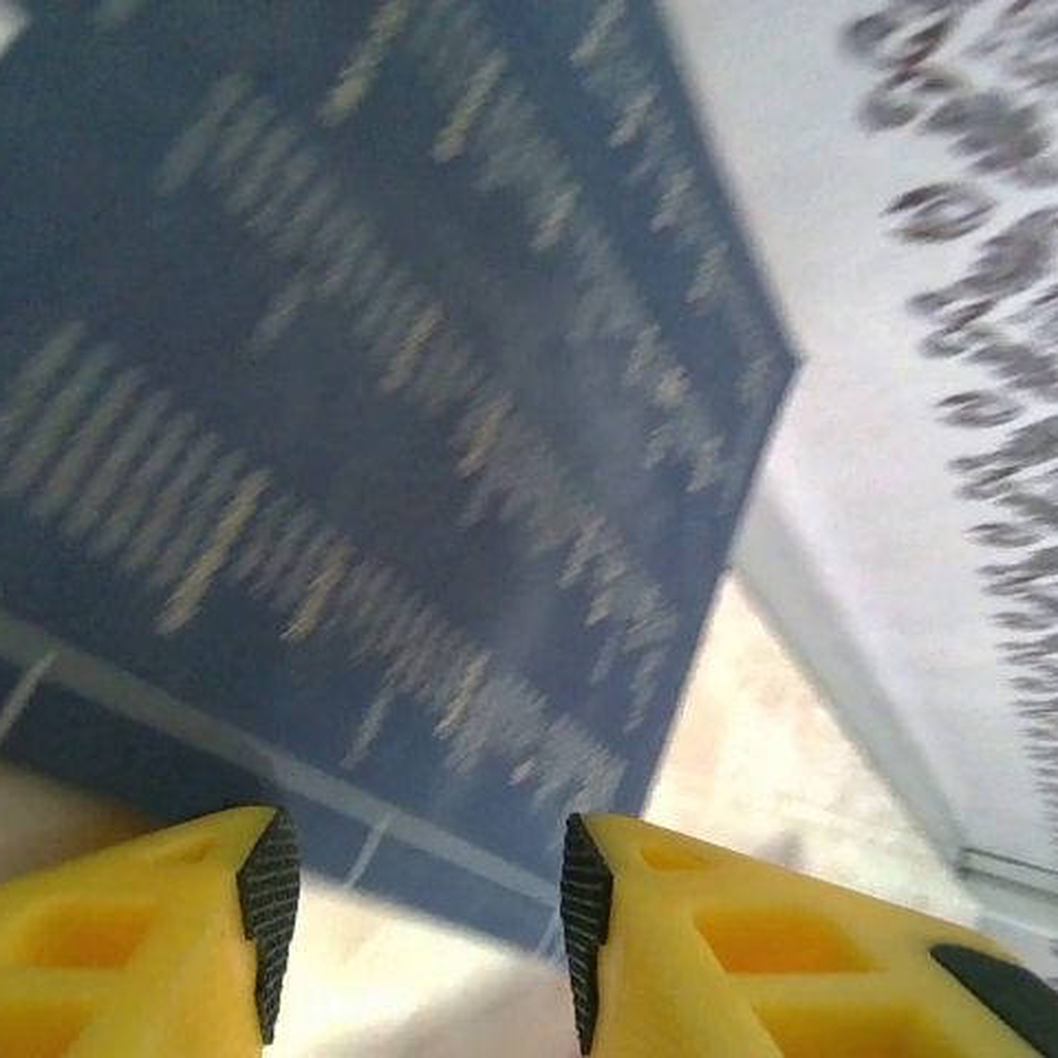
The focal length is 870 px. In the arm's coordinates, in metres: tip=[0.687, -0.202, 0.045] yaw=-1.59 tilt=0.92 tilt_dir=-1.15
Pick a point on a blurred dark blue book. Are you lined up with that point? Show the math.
Blurred dark blue book: at (344, 375)
Spot straight below the gripper: (365, 828)
Offset right in the picture ≈ -0.004 m
Offset up in the picture ≈ 0.051 m
Picture right, in the arm's axes = (cos(yaw), sin(yaw)) = (cos(-1.59), sin(-1.59)) = (-0.019, -1.000)
Picture up, in the arm's axes = (-sin(yaw), cos(yaw)) = (1.000, -0.019)
Move = offset right * picture right + offset up * picture up = -0.004 * (-0.019, -1.000) + 0.051 * (1.000, -0.019) = (0.051, 0.003) m
Goal = tip + move = (0.687, -0.202) + (0.051, 0.003) = (0.738, -0.199) m
Distance to move = sqrt(0.051^2 + 0.003^2) = 0.051 m
Lined up (within 0.02 m)? 0.051 >= 0.02, so no
